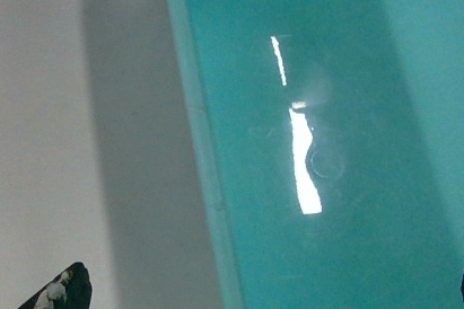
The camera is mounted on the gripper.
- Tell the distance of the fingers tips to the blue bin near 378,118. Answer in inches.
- about 5.1 in
